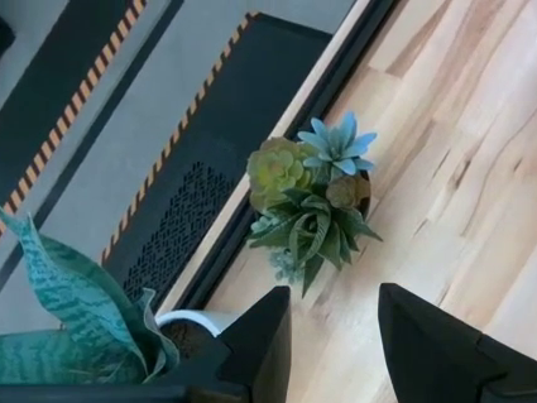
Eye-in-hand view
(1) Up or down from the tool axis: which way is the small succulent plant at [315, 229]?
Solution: Down.
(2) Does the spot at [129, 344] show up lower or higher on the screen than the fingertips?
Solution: Lower.
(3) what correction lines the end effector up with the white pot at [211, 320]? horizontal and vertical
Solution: 80 millimetres left, 128 millimetres down.
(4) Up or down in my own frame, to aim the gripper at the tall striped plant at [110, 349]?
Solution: Down.
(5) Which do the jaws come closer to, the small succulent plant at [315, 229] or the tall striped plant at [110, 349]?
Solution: The small succulent plant.
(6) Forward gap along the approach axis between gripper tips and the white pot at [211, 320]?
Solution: Roughly 195 millimetres.
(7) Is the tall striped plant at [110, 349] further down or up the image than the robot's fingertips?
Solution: Down.
